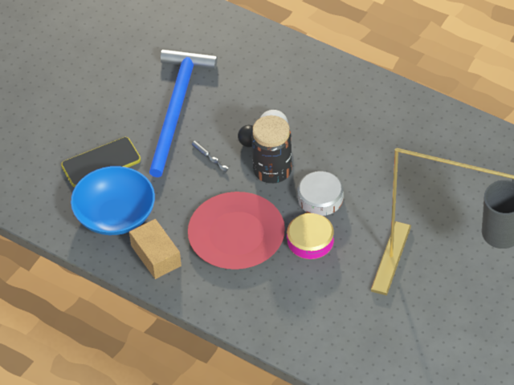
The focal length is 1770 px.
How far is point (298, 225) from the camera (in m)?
3.23
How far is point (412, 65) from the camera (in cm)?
458.3
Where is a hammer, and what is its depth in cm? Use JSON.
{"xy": [177, 100], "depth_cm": 344.3}
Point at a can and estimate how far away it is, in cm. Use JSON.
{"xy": [310, 236], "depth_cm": 321.7}
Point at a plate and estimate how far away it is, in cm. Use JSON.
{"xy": [236, 230], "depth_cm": 326.9}
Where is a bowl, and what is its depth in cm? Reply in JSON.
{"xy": [112, 200], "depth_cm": 332.2}
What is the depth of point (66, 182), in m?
3.36
